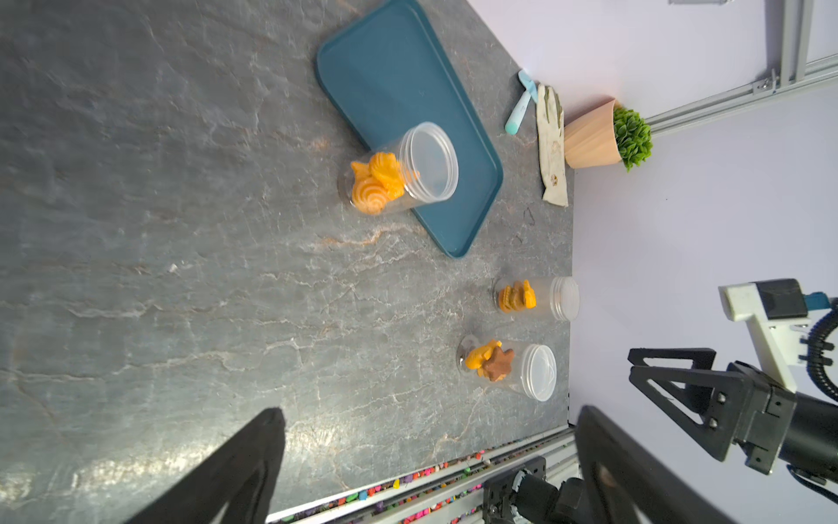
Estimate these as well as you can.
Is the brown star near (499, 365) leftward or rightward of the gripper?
Right, judging by the image.
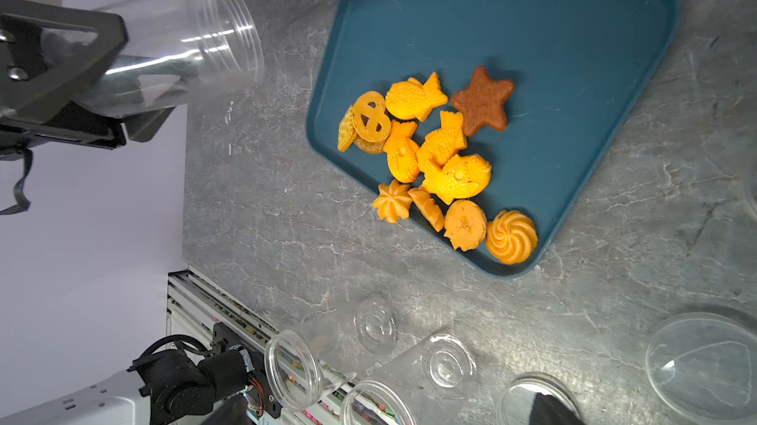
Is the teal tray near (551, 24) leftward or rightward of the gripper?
Right, judging by the image.
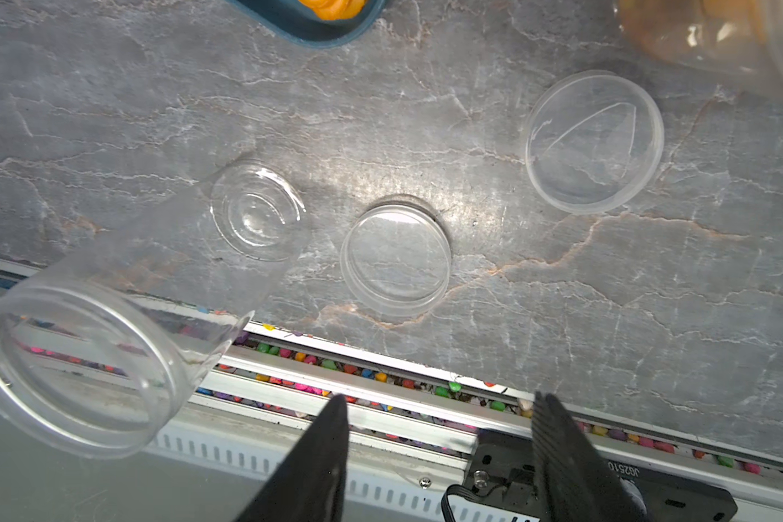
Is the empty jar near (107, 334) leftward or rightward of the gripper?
Left, judging by the image.
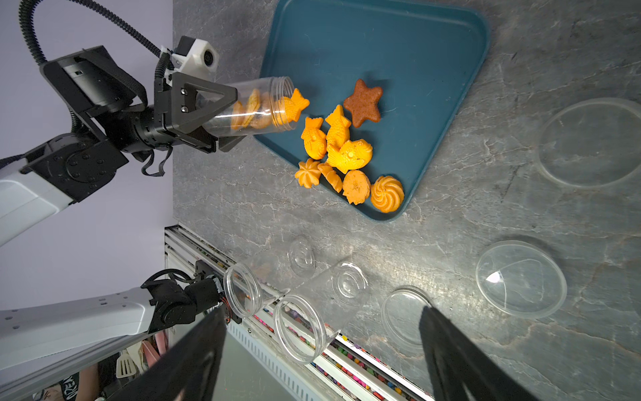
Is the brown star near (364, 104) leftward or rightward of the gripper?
Right, judging by the image.
